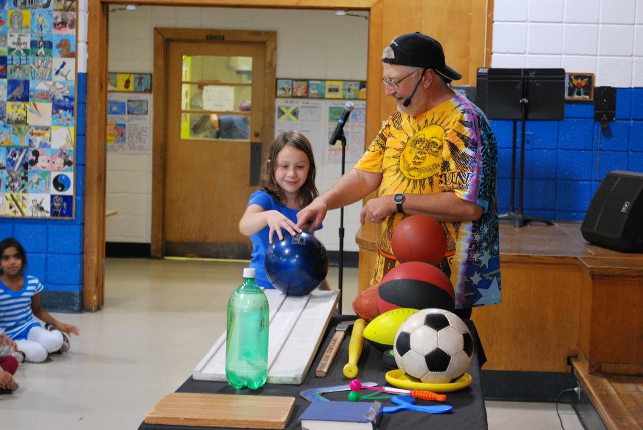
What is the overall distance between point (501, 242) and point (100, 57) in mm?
3177

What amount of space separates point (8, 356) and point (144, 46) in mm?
4786

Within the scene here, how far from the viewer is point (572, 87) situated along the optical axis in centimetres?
520

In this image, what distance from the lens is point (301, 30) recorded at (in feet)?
26.5

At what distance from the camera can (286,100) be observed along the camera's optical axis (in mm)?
8109

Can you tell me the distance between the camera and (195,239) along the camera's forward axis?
8438 millimetres

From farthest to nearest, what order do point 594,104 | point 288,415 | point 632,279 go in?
point 594,104, point 632,279, point 288,415

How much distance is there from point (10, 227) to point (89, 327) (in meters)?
1.07

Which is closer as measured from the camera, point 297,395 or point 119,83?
point 297,395

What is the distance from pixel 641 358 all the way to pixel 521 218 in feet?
4.99

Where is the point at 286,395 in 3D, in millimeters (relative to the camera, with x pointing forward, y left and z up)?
(1655, 74, -377)

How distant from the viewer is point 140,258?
841 cm

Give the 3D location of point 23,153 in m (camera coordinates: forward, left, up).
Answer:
(5.73, 2.16, 0.45)

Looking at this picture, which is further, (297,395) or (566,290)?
(566,290)

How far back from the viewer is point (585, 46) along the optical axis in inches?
205

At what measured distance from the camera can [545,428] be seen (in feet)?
12.3

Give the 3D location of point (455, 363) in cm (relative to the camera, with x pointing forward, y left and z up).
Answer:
(168, -29, -32)

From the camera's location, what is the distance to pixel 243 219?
284cm

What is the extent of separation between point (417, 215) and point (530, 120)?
3.01 meters

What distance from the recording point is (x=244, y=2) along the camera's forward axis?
5453mm

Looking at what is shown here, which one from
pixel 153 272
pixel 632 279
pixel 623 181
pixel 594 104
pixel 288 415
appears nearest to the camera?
pixel 288 415

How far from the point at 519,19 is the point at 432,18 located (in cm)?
57

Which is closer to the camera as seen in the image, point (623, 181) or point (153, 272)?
point (623, 181)
